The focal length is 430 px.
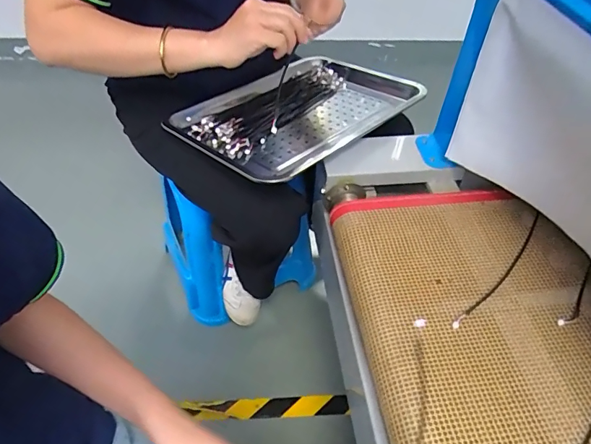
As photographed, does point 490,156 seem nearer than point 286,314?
Yes

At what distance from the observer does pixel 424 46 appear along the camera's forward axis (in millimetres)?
1944

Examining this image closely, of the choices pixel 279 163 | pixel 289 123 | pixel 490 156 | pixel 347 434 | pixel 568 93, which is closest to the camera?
pixel 568 93

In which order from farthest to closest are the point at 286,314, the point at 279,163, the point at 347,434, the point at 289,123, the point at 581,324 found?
1. the point at 286,314
2. the point at 347,434
3. the point at 289,123
4. the point at 279,163
5. the point at 581,324

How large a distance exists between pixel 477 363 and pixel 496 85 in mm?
329

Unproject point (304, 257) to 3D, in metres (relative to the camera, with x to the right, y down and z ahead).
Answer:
(0.025, 0.097, 1.183)

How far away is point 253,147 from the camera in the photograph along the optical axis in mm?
676

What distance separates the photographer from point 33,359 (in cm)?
40.2

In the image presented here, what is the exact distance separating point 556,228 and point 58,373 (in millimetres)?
584

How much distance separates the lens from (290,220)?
67.3cm

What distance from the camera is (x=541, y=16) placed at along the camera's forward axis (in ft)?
1.382

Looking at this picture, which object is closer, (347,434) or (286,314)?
(347,434)

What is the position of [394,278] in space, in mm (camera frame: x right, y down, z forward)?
(121, 70, 525)

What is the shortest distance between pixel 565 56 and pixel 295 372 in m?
0.916

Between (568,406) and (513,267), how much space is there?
0.546ft

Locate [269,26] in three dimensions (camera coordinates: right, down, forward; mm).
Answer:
(-35, -258, 564)

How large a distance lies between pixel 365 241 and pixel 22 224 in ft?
1.247

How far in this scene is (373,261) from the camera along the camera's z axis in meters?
0.539

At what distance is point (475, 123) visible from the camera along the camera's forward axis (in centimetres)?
57.4

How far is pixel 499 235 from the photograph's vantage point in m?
0.576

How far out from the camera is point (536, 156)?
0.515 metres

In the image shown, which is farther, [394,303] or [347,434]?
[347,434]

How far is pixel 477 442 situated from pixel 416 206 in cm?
30.3
